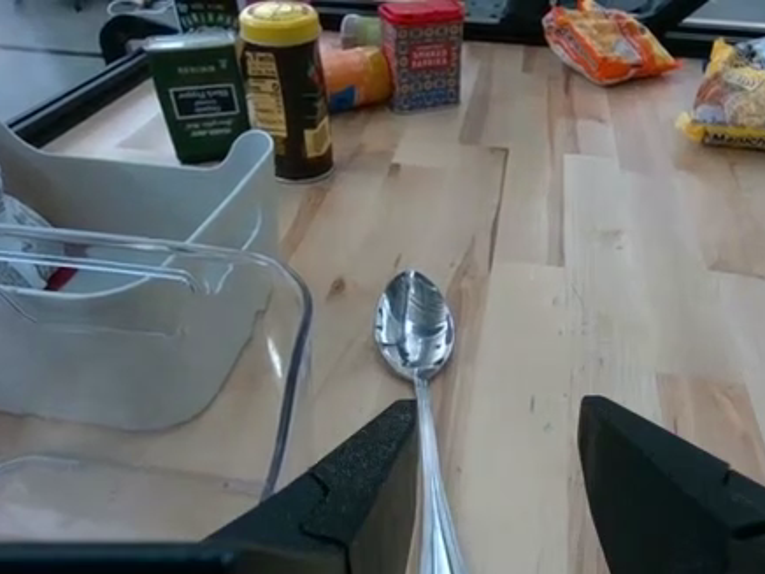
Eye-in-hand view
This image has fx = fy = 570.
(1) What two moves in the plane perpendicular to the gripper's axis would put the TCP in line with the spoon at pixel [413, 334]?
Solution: 2.8 centimetres left, then 4.3 centimetres down
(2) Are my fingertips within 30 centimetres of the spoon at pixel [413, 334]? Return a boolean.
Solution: True
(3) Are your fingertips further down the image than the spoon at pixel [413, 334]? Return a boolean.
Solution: True
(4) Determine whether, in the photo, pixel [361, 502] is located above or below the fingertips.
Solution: Below
